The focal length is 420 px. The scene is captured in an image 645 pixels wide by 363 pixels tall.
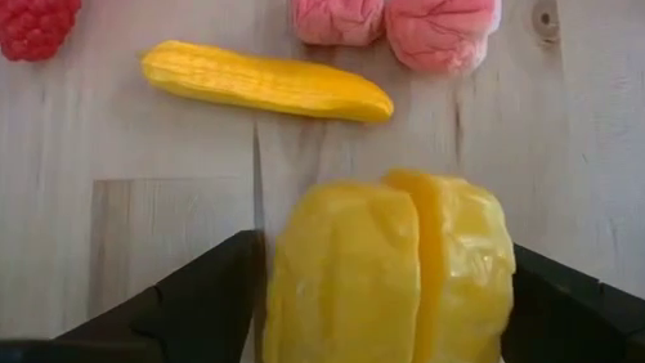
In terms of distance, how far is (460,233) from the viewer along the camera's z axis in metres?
0.077

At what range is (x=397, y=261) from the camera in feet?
0.244

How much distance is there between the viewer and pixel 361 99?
10.6 centimetres

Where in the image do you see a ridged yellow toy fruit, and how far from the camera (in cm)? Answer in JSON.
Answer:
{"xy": [390, 295], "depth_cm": 7.5}

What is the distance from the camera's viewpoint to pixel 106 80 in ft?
0.383

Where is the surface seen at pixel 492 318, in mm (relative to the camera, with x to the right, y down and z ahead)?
(33, 26, 80)

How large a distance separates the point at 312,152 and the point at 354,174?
1.3 cm

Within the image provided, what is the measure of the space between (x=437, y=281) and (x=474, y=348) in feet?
0.059

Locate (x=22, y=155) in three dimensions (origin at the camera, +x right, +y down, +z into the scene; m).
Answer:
(-0.081, -0.007, 0.115)

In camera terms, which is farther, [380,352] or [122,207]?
[122,207]

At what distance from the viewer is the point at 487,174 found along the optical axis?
0.370 ft

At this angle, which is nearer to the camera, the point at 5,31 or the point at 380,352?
the point at 380,352

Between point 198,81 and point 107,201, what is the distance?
0.041m

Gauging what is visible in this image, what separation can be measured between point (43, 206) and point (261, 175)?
0.059 m

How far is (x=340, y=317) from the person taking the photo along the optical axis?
0.076m

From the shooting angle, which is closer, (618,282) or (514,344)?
(514,344)

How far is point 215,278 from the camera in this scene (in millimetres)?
77

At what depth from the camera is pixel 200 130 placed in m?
0.115
